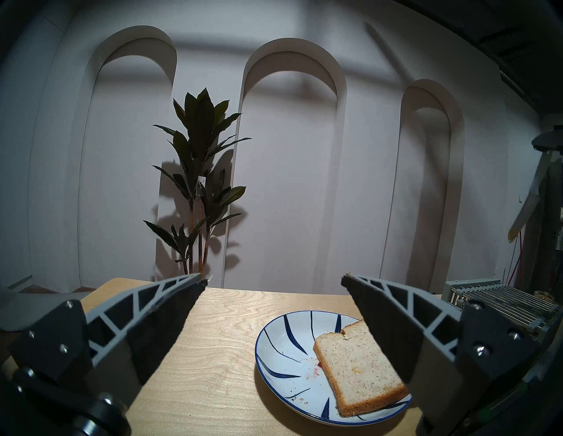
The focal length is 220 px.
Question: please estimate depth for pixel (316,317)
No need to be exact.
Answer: 13 in.

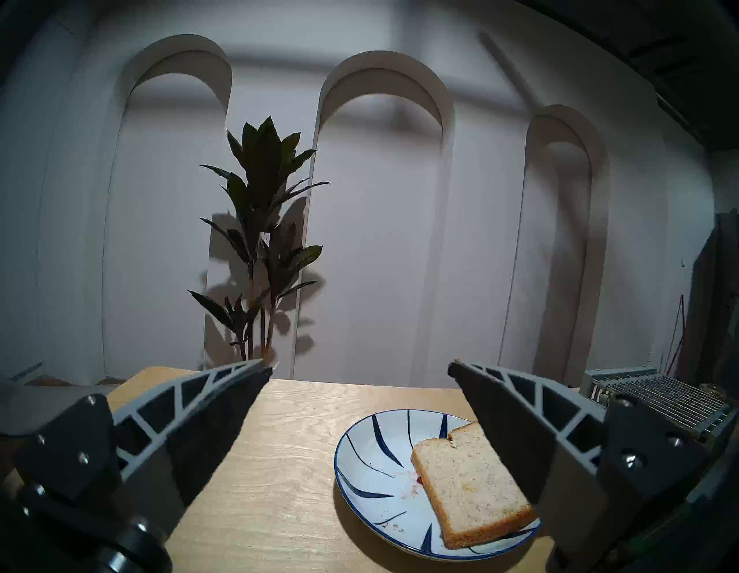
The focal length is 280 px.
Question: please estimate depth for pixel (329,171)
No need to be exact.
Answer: 66 in.

